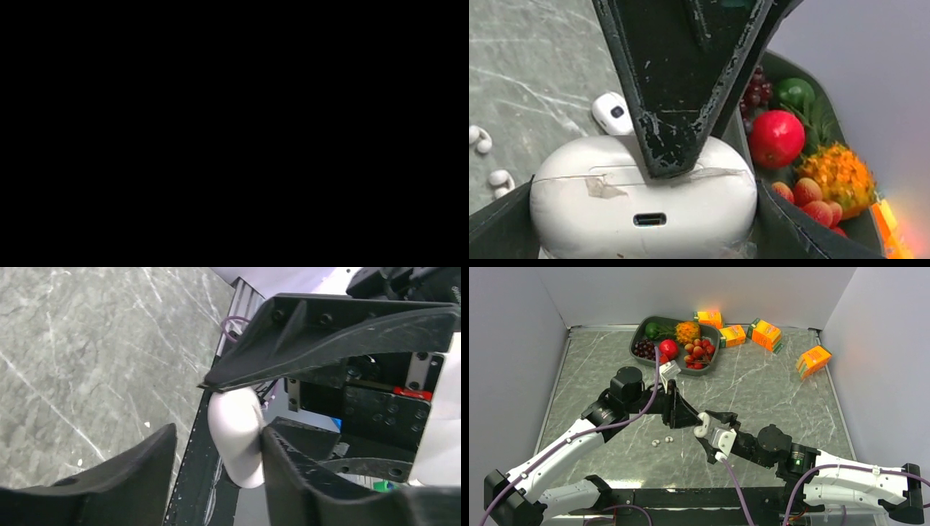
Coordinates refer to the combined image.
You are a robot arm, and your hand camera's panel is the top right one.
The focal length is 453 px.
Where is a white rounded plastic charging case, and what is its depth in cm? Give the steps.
Pixel: (587, 212)
Opposite edges: (531, 205), (756, 198)
Size in pixels = sqrt((756 - 531)^2 + (205 - 198)^2) = 225 px
Physical size ≈ 6.4 cm
Depth = focal length * physical size / size in pixels = 453 * 6.4 / 225 = 12.9 cm
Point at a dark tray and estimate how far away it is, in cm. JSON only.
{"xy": [825, 114], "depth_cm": 73.4}
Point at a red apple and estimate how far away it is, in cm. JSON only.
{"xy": [777, 138], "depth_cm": 60.6}
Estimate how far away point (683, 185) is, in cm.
12.6
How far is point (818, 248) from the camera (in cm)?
9.0
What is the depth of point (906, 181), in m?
0.699
